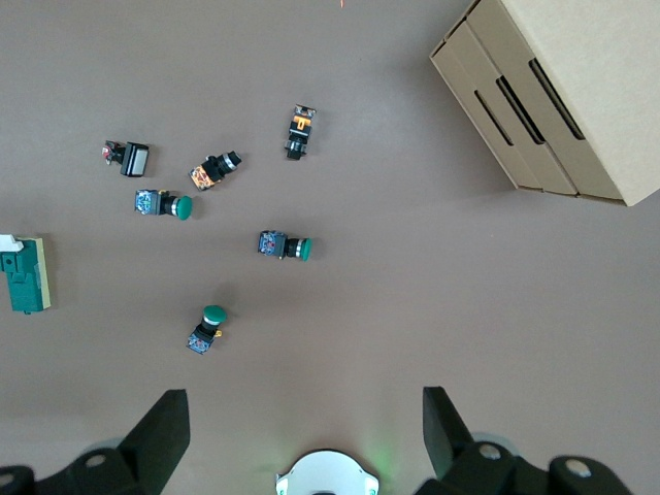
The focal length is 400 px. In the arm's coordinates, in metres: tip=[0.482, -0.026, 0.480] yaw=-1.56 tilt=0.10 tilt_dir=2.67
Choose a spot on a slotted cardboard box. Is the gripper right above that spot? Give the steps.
Slotted cardboard box: at (553, 77)
Going straight down, the gripper lands at: (336, 225)
Error right in the image ≈ 0.200 m
Error up in the image ≈ 0.168 m
Image right, in the arm's axes = (cos(yaw), sin(yaw)) = (cos(-1.56), sin(-1.56)) = (0.011, -1.000)
Image up, in the arm's axes = (-sin(yaw), cos(yaw)) = (1.000, 0.011)
Move = error right * image right + error up * image up = 0.200 * (0.011, -1.000) + 0.168 * (1.000, 0.011) = (0.170, -0.198) m
Target = tip + move = (0.482, -0.026) + (0.170, -0.198) = (0.652, -0.224) m
Distance to move = sqrt(0.170^2 + (-0.198)^2) = 0.261 m
Lined up (within 0.02 m)? 0.261 >= 0.02, so no
